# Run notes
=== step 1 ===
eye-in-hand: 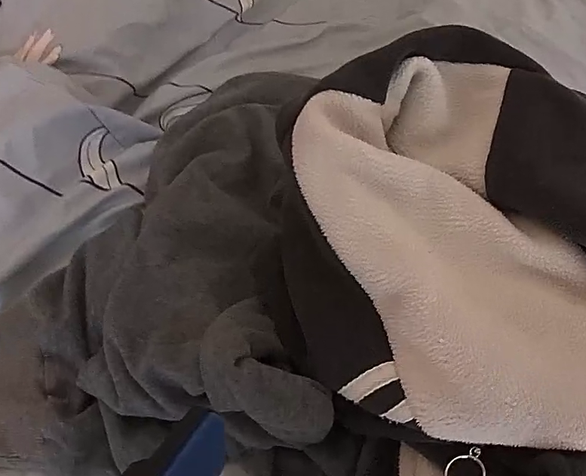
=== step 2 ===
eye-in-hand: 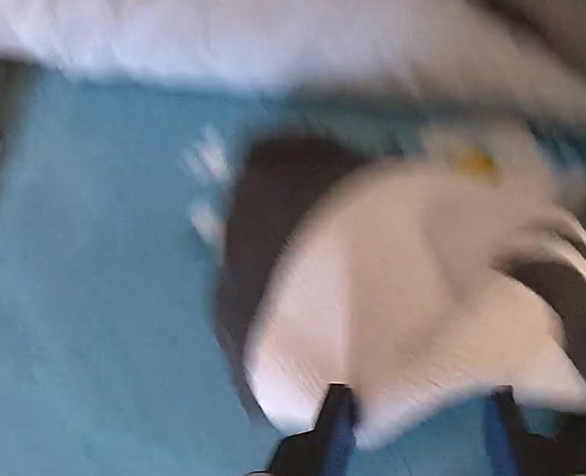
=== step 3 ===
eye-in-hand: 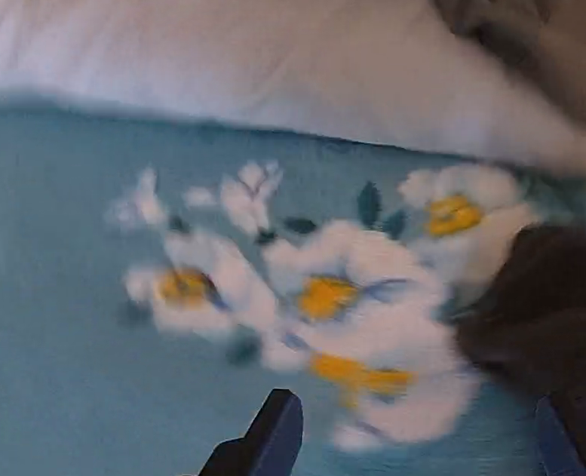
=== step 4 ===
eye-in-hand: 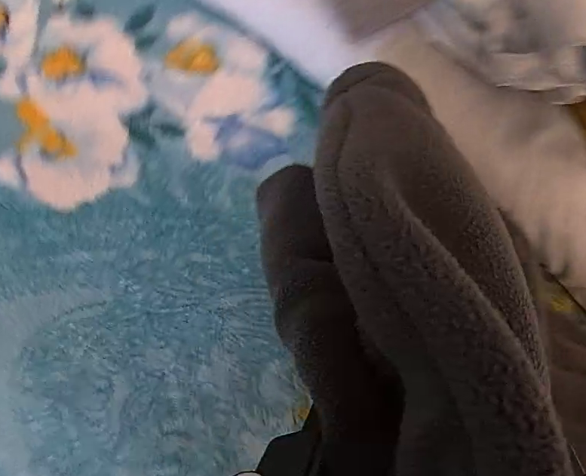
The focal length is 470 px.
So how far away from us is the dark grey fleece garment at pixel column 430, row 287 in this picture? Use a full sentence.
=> The camera sees the dark grey fleece garment at pixel column 430, row 287 at a depth of 7.5 cm.
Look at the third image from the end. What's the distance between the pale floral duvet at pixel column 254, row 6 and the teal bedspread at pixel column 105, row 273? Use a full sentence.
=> The distance of the pale floral duvet at pixel column 254, row 6 from the teal bedspread at pixel column 105, row 273 is about 17.4 cm.
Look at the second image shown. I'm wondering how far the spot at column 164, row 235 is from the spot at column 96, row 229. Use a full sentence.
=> The spot at column 96, row 229 and the spot at column 164, row 235 are 5.4 cm apart.
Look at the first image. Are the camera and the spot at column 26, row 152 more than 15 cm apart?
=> Yes
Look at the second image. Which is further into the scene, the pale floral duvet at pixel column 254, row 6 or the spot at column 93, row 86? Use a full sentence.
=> Checking the pale floral duvet at pixel column 254, row 6 against the spot at column 93, row 86, the farther from the camera turns out to be the spot at column 93, row 86.
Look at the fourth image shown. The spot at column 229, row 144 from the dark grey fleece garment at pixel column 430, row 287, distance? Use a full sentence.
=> Taking depth into account, the spot at column 229, row 144 and the dark grey fleece garment at pixel column 430, row 287 are 18.3 cm apart.
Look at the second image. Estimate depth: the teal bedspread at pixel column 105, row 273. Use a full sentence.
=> In camera coordinates, the teal bedspread at pixel column 105, row 273 has a depth of 26.5 cm.
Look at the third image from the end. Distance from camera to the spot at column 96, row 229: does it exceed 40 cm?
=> No
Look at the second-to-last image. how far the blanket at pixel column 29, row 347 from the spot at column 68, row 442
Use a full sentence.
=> The distance of the blanket at pixel column 29, row 347 from the spot at column 68, row 442 is about 5.0 cm.
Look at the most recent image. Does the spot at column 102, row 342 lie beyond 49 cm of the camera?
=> No
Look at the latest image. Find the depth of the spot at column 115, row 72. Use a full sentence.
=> From where the picture was taken, the spot at column 115, row 72 is about 22.0 cm away.
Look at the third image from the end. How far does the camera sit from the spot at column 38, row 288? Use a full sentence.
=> The camera depth at the spot at column 38, row 288 is 27.9 cm.
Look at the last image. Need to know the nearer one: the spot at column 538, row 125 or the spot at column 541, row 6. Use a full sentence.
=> Comparing how far the spot at column 538, row 125 and the spot at column 541, row 6 are from the camera, the nearer is the spot at column 541, row 6.
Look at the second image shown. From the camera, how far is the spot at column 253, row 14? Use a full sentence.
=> The range from the camera to the spot at column 253, row 14 is 23.7 cm.
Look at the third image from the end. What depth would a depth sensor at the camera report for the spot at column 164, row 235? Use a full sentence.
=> The distance between the lens and the spot at column 164, row 235 is 25.9 cm.
